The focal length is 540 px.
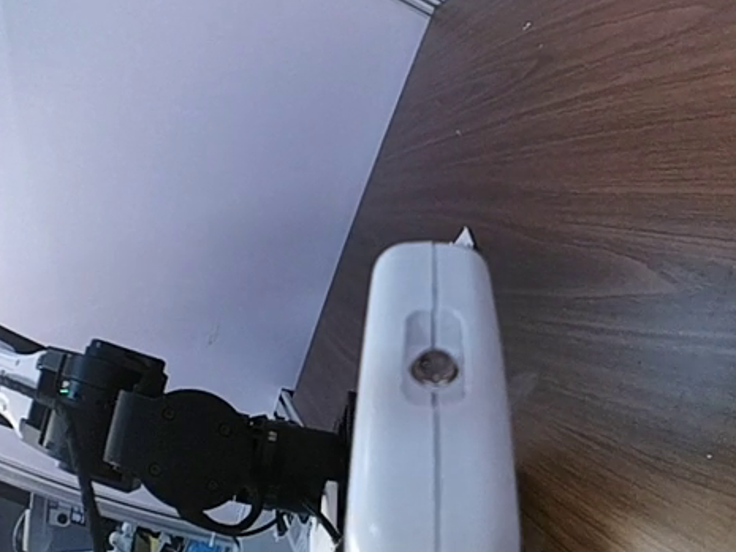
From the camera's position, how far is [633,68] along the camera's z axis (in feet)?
1.072

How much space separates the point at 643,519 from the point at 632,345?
0.311 feet

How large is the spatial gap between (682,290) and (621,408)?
7.1 centimetres

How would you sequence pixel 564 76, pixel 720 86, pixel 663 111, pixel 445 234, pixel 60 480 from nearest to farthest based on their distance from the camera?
1. pixel 720 86
2. pixel 663 111
3. pixel 564 76
4. pixel 445 234
5. pixel 60 480

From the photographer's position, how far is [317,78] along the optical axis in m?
0.853

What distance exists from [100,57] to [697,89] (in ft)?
2.715

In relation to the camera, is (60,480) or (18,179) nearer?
(18,179)

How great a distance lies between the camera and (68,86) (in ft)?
2.409

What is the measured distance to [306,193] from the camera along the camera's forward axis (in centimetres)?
85.8

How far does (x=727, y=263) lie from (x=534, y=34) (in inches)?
13.91

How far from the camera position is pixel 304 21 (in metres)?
0.840

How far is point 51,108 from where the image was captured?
730 millimetres

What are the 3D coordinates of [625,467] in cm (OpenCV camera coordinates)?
(12.9, 10.0, 24.1)

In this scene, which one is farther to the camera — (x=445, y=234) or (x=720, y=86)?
(x=445, y=234)

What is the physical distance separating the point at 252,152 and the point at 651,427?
28.81 inches

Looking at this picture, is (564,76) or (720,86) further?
(564,76)

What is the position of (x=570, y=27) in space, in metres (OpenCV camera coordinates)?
(0.179, -0.223, 0.422)

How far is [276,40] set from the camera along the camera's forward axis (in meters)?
0.829

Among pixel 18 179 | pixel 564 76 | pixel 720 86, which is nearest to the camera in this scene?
pixel 720 86

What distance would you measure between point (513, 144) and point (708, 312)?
0.270 m

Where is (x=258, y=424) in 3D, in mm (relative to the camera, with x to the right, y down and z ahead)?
(-66, 90, 312)

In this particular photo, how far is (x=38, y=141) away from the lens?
2.394 ft

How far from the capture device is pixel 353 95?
87.1 centimetres
